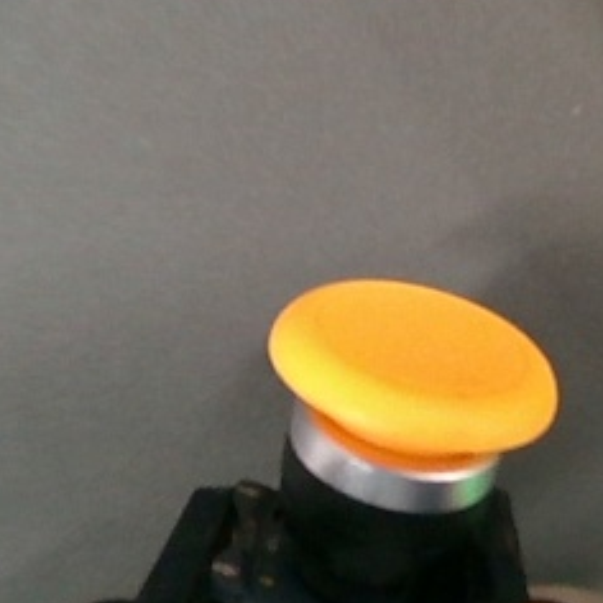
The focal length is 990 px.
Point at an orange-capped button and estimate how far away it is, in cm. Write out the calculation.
Position in the image: (412, 366)
Edge pixels: (271, 330), (554, 410)
Apparent size = √((554 - 271)² + (410 - 330)²) = 294 px
True size ≈ 4.0 cm
Distance = focal length · true size / apparent size = 990 · 4.0 / 294 = 13.5 cm
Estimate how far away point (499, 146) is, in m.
0.170
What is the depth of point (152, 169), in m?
0.172
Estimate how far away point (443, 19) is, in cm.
16.5
